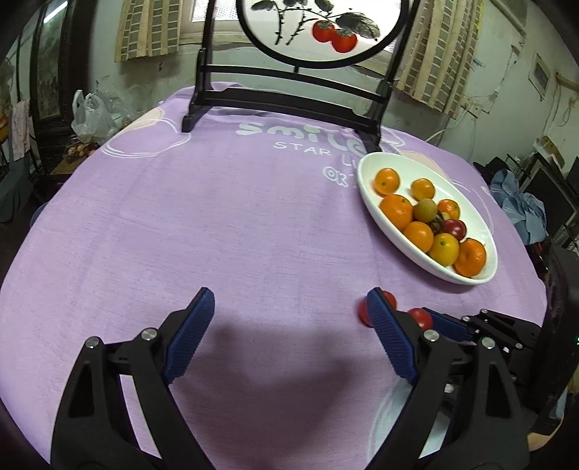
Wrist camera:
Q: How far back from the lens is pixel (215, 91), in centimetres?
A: Its depth is about 34.4 centimetres.
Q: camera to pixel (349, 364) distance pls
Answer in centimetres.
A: Roughly 14.0 centimetres.
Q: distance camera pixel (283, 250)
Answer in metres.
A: Somewhere near 0.197 metres.
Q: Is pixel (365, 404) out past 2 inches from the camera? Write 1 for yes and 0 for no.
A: 1
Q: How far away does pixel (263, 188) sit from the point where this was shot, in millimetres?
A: Somewhere near 245 millimetres.
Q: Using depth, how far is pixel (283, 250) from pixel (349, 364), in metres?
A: roughly 0.112 metres
